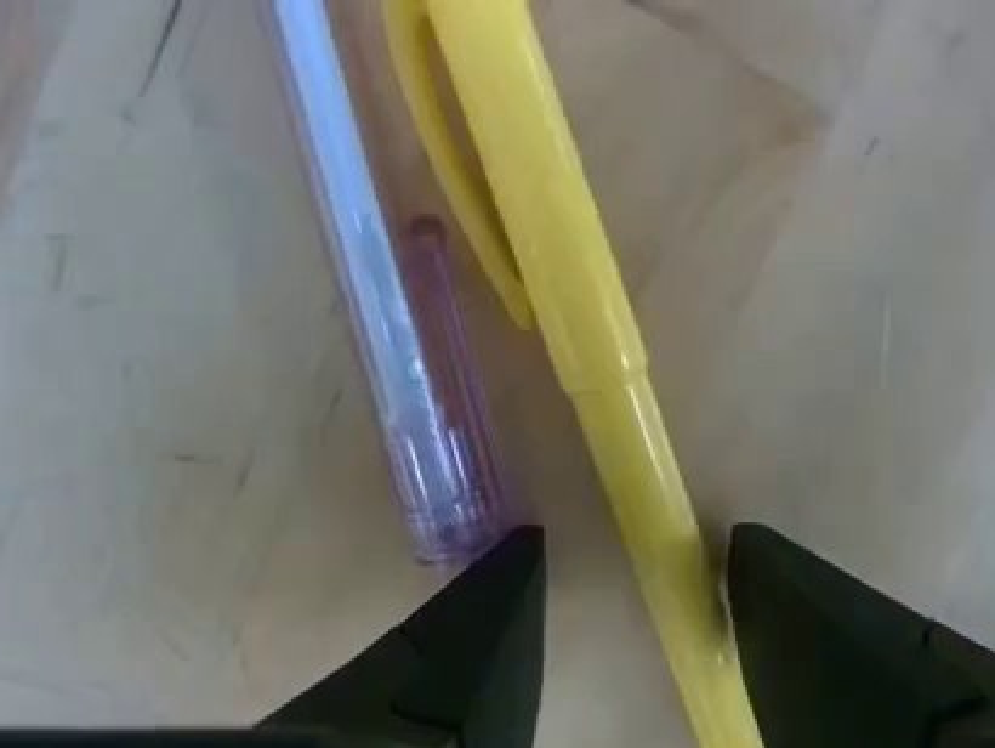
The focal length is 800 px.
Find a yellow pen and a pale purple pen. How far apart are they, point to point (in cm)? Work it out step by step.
Yellow pen: at (525, 214), depth ≈ 8.8 cm
Pale purple pen: at (391, 265), depth ≈ 9.3 cm
Gap in the image plane ≈ 1.7 cm
Depth gap = 9.3 - 8.8 = 0.5 cm
Distance = √(gap in the image plane² + depth gap²) = √(1.7² + 0.5²) = 1.8 cm
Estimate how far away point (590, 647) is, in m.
0.110
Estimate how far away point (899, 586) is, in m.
0.112
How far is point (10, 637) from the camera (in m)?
0.105
